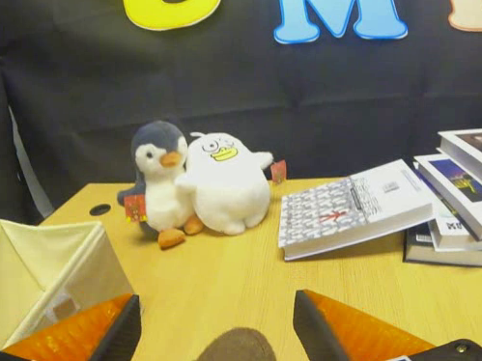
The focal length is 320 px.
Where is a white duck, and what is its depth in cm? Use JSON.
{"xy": [222, 181], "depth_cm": 53.6}
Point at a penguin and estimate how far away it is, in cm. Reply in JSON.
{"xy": [159, 181], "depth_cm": 54.8}
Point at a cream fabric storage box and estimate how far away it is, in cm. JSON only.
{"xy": [14, 283], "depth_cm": 38.8}
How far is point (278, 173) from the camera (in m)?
0.617
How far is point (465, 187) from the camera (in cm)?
38.1
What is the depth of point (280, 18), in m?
0.688
